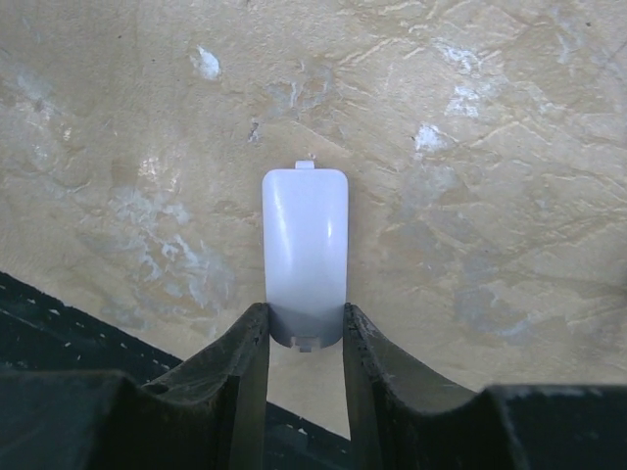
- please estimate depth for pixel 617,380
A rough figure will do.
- That's 17 cm.
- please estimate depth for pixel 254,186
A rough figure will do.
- That's 15 cm.
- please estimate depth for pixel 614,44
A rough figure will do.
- That's 13 cm.
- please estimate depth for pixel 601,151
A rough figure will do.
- That's 14 cm.
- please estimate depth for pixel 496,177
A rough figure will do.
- That's 15 cm.
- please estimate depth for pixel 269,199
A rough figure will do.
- That's 14 cm.
